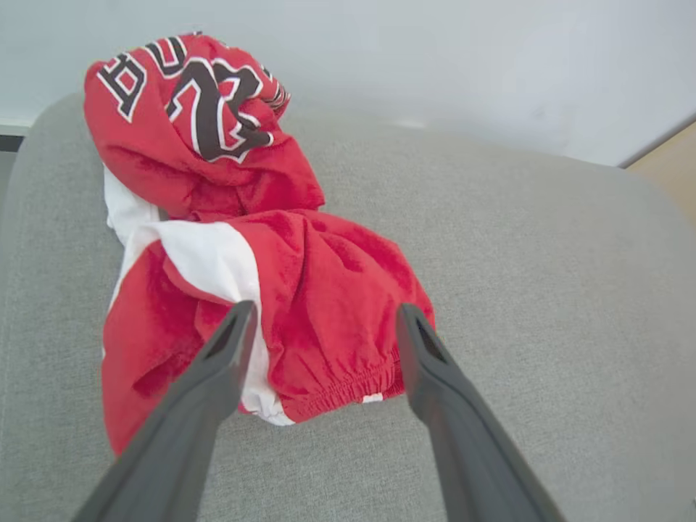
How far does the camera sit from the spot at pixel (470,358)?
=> about 27.3 centimeters
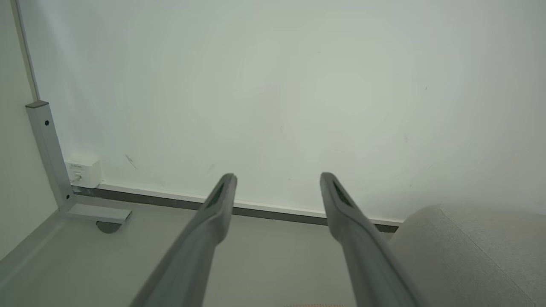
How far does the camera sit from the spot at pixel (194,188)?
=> about 74.3 centimeters
